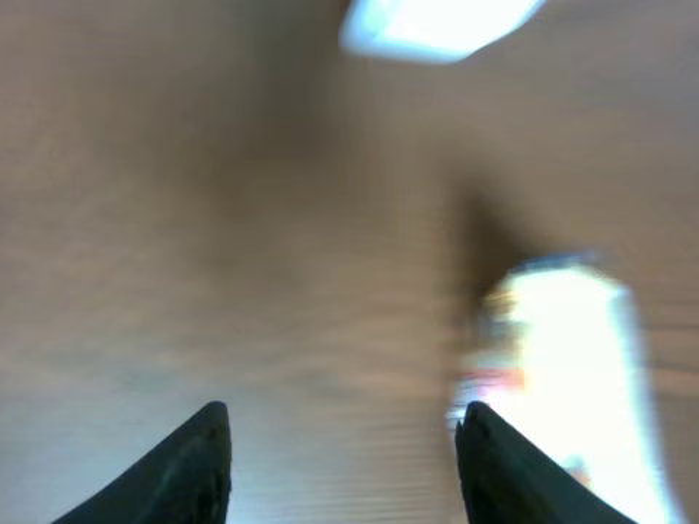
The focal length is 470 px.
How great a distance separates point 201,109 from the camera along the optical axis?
231mm

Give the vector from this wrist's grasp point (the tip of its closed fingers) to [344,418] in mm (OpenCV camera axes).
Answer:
(0, 46, 146)

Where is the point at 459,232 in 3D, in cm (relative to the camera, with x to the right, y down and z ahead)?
(6.2, -1.7, 26.9)

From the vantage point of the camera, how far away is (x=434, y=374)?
25.8cm

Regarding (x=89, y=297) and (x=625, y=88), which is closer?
(x=89, y=297)

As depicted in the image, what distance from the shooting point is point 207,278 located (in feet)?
0.740

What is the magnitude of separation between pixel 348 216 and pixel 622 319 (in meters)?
0.189

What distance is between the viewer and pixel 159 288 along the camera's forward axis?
0.718 ft

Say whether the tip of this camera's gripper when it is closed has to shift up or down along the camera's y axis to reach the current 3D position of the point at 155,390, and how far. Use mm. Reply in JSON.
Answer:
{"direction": "down", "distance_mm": 25}

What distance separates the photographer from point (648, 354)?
304 millimetres

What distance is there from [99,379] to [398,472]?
0.154 m

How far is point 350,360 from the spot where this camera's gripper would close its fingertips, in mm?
150

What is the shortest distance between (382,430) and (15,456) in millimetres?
167

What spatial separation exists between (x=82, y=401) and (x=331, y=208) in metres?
0.147

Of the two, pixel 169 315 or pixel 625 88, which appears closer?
pixel 169 315

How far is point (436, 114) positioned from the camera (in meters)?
0.270

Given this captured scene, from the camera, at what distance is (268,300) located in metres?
0.234

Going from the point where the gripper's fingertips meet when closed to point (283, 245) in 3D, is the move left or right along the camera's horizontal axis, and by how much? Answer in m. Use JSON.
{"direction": "left", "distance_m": 0.031}

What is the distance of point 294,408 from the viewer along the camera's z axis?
234 mm

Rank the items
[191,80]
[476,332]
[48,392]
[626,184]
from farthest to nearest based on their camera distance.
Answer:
[626,184] → [476,332] → [191,80] → [48,392]

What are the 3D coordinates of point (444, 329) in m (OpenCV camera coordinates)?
(0.052, 0.037, 0.262)

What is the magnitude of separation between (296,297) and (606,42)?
0.266 metres

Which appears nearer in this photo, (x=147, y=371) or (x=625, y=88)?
(x=147, y=371)

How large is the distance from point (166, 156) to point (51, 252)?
67mm

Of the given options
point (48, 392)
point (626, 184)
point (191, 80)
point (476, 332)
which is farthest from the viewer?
point (626, 184)

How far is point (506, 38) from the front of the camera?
28.9cm

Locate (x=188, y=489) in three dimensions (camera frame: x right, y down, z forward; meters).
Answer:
(-0.025, 0.035, 0.071)
